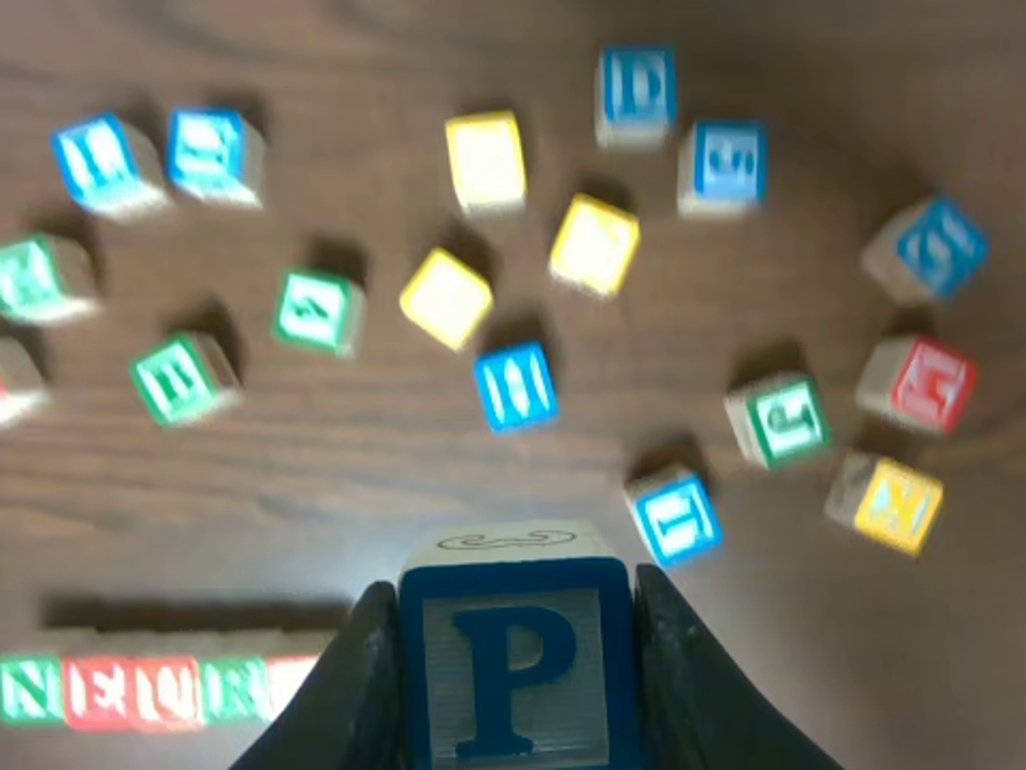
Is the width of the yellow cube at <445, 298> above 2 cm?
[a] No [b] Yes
[b]
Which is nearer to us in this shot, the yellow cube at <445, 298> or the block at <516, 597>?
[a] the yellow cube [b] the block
[b]
